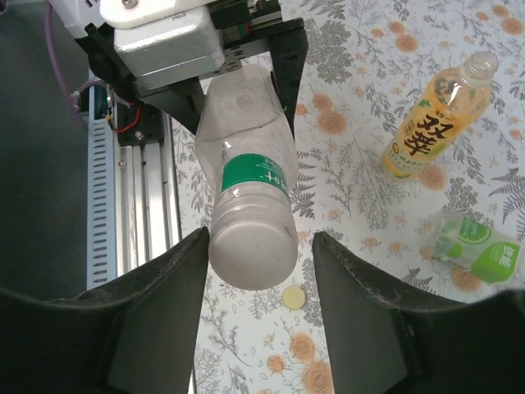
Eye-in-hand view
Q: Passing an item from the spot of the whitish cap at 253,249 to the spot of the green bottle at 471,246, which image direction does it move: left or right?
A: right
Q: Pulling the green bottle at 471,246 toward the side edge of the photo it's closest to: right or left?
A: right
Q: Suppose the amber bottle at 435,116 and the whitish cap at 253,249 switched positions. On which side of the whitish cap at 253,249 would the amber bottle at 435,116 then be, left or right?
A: left
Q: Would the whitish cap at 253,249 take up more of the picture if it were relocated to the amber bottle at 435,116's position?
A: no
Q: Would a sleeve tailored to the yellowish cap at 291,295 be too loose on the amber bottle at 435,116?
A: no
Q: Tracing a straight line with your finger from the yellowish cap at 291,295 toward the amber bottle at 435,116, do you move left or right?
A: right
